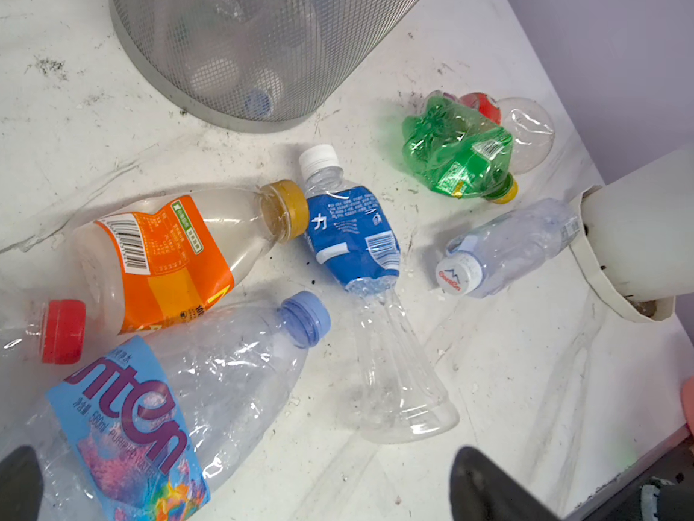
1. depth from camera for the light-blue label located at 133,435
I'd say 16.8 centimetres.
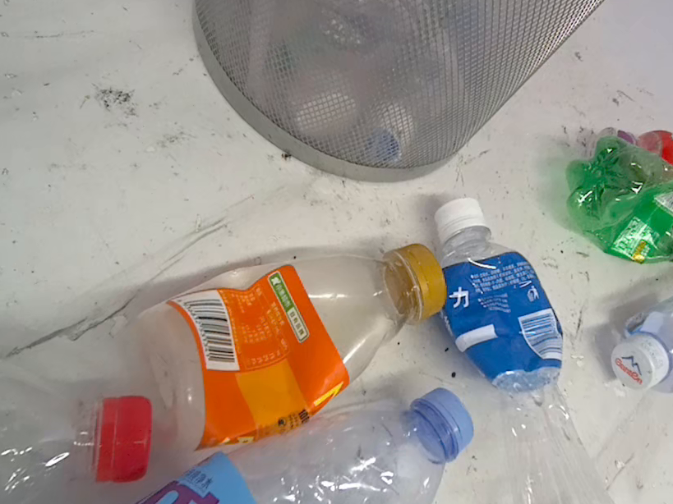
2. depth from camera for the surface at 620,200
I'd say 37.2 centimetres.
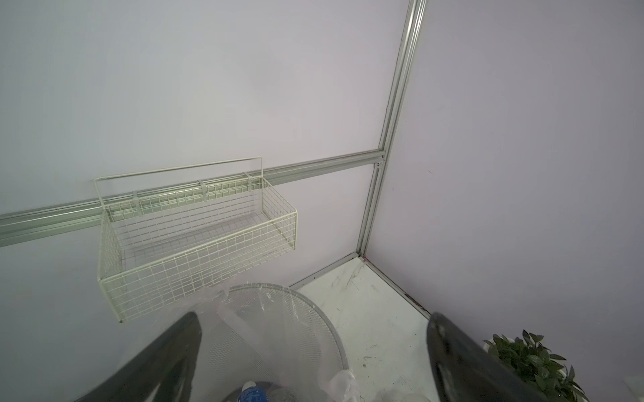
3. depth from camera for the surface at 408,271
I'd say 79.4 centimetres.
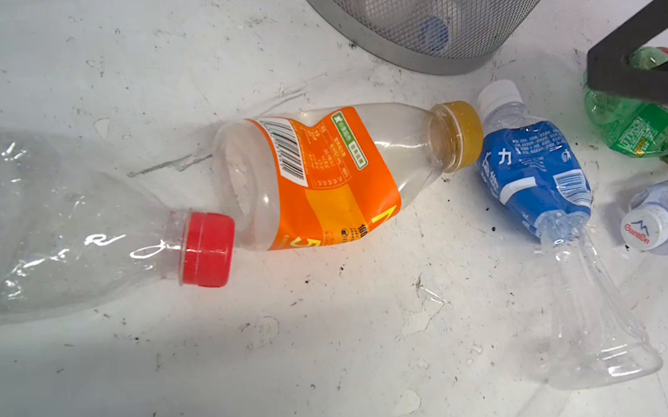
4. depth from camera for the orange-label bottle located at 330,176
I'd say 23.0 centimetres.
